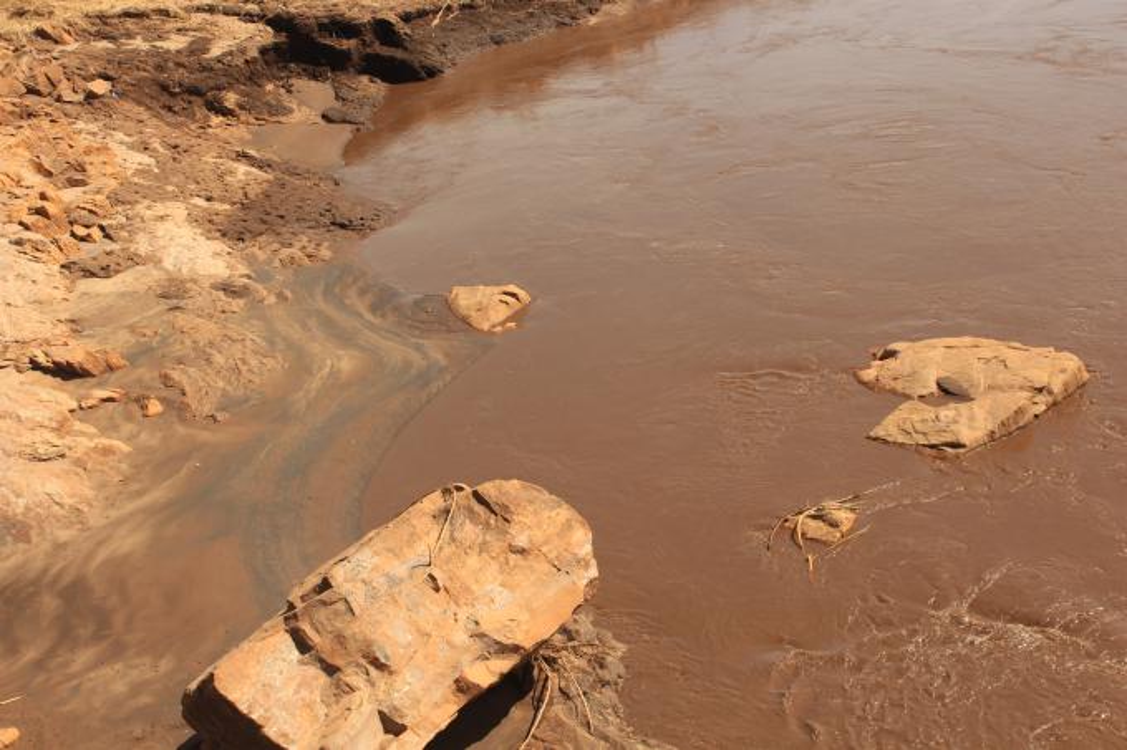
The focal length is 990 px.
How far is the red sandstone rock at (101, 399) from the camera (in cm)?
737.1
